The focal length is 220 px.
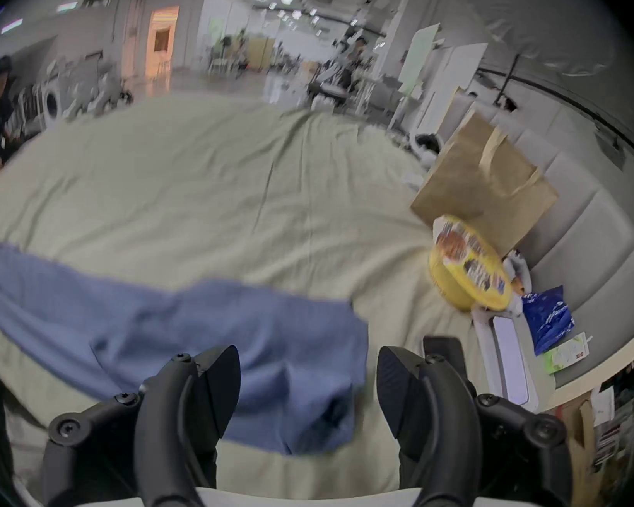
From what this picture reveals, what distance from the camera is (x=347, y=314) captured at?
0.240 meters

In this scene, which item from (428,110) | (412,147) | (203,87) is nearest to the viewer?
(412,147)

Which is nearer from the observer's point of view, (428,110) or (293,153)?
(293,153)

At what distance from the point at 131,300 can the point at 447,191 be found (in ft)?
1.695

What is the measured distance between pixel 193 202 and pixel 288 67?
6.644m

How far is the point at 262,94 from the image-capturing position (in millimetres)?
3147

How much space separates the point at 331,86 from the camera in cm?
308.3

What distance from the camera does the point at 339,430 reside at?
15.8 centimetres

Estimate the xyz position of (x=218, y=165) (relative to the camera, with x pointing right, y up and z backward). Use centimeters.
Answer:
(-18.4, 16.7, -36.9)

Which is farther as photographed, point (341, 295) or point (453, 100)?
point (453, 100)

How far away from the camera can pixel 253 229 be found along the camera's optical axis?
29.1 centimetres

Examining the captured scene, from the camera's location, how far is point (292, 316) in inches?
8.78

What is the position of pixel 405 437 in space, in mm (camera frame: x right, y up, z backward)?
(38, -76, -66)

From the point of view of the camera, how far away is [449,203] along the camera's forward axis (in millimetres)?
377

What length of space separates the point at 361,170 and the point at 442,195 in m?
0.205

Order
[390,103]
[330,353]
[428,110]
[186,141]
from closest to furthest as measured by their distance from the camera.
[330,353], [186,141], [428,110], [390,103]

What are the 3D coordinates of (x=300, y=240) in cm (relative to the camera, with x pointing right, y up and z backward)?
(-2.3, 1.8, -30.1)

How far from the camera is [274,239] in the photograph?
29.0cm

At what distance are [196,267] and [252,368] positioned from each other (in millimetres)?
131

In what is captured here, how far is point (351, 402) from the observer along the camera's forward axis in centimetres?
17.3

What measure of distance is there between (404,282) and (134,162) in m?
0.544

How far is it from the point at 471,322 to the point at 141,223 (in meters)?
0.521

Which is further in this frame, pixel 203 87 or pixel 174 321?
pixel 203 87
